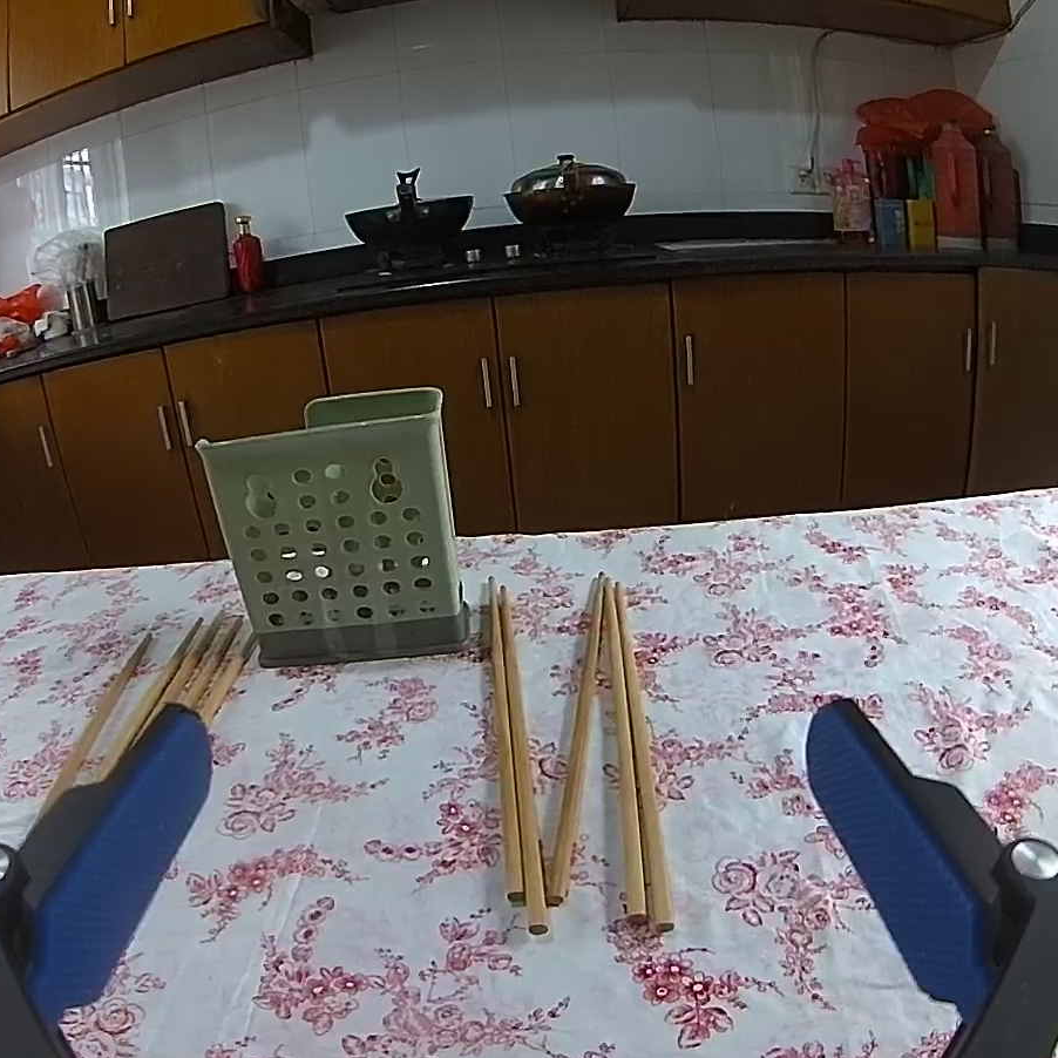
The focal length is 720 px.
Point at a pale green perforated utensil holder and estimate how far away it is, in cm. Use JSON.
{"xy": [334, 511], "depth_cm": 37.7}
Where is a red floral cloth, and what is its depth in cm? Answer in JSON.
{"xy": [340, 1051], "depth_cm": 18.4}
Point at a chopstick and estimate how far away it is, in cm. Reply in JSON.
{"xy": [595, 617], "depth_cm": 42.9}
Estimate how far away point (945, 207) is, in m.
1.564
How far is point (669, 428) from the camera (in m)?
1.571
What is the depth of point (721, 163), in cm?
185.9
